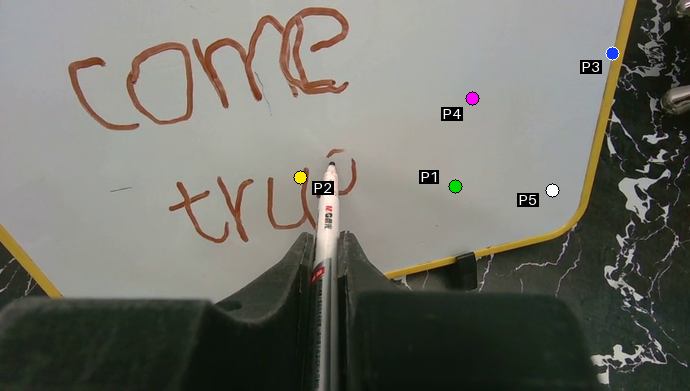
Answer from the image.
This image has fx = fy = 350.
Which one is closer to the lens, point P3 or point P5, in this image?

point P3

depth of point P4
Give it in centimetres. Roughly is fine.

19

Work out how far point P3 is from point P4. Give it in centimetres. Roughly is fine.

8

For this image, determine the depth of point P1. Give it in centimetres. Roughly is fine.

22

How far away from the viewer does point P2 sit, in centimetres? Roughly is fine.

20

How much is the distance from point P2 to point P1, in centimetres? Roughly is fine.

9

